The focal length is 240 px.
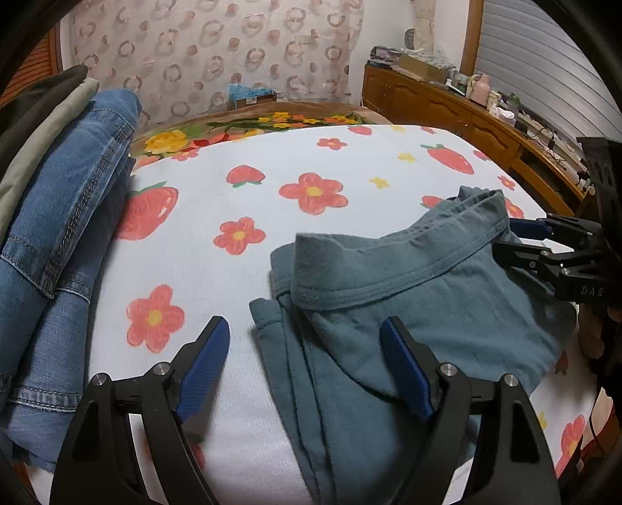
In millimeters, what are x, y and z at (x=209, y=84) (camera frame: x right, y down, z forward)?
(-716, -1349, 1347)

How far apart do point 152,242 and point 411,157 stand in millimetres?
281

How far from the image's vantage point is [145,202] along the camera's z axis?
18.0 centimetres

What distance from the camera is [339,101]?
175.8cm

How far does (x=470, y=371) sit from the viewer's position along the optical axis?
9.5 cm

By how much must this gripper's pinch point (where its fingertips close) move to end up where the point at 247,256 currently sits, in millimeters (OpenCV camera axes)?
(-36, -39, 19)

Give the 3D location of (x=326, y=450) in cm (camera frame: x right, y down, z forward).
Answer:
(0.9, 7.9, 7.8)

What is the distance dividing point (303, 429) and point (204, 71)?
203.6 centimetres

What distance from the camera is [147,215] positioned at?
0.170 m

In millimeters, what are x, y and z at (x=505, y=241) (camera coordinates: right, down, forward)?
(152, -16, 134)

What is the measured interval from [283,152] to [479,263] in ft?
0.686

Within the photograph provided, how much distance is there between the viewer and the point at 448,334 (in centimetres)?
10.8

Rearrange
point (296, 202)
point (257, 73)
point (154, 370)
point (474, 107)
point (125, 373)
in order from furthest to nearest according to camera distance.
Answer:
point (257, 73)
point (474, 107)
point (296, 202)
point (125, 373)
point (154, 370)

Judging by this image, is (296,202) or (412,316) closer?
(412,316)

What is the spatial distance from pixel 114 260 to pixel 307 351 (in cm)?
15.5

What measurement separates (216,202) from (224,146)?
106mm

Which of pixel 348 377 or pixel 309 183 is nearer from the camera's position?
pixel 348 377

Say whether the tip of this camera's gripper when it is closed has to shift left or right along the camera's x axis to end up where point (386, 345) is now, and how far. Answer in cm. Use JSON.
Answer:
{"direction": "right", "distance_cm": 3.8}

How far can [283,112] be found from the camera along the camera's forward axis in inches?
40.93

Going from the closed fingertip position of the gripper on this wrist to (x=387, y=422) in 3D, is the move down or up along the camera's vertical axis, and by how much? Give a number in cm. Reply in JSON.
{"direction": "down", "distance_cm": 3.7}

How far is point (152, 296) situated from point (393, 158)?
10.45 inches

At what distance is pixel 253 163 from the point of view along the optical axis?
0.716 ft

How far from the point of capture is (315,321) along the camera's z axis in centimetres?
10.5

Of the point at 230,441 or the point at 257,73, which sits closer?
the point at 230,441

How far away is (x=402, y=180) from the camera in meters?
0.215

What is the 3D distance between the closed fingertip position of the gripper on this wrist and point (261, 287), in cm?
3.2

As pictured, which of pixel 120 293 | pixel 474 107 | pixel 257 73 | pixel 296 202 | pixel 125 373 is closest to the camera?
pixel 125 373
